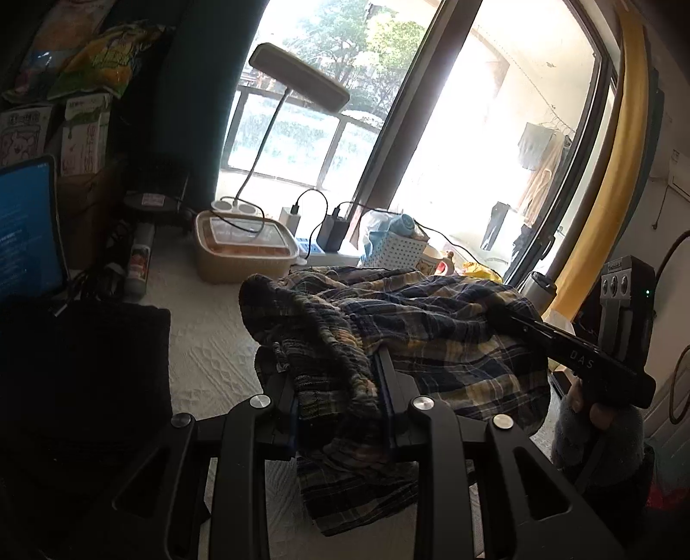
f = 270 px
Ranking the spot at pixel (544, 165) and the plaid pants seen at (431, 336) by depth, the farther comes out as the spot at pixel (544, 165).
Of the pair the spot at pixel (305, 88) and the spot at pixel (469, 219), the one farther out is the spot at pixel (469, 219).
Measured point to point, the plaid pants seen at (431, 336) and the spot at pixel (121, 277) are thirty-three centimetres apart.
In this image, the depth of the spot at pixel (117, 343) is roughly eighteen centimetres.
